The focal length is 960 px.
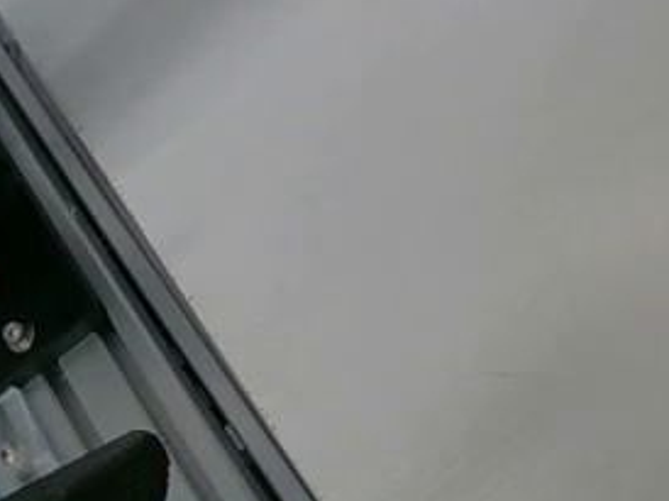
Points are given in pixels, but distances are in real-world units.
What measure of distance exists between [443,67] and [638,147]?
102mm

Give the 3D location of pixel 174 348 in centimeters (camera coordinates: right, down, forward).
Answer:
(-7.0, 4.4, 43.3)

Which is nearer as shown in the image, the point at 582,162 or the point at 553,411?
the point at 553,411

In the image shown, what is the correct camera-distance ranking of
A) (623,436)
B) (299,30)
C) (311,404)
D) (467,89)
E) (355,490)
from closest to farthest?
(623,436), (355,490), (311,404), (467,89), (299,30)

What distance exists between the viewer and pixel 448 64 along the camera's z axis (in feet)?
1.461

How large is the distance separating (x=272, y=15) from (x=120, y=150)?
10.1 cm

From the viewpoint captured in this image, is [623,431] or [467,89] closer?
[623,431]

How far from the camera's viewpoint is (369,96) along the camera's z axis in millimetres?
452

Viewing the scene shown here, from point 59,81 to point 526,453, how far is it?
0.321 meters

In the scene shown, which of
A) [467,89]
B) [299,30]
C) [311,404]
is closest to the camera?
[311,404]

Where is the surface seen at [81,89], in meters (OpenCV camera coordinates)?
(-0.128, -0.081, 0.517)

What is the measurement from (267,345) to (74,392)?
0.090 meters

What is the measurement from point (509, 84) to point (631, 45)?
56 millimetres

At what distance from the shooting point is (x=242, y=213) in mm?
444

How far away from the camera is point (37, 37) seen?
1.799 ft

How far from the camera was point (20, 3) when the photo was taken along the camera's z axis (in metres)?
0.566

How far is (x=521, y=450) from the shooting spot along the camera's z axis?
1.141ft

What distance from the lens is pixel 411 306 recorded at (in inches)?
15.46

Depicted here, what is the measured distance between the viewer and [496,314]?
14.87 inches

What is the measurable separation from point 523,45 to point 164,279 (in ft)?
0.639

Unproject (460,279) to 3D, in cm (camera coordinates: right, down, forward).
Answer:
(5.2, 1.2, 39.1)

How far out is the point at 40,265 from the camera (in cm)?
45.4
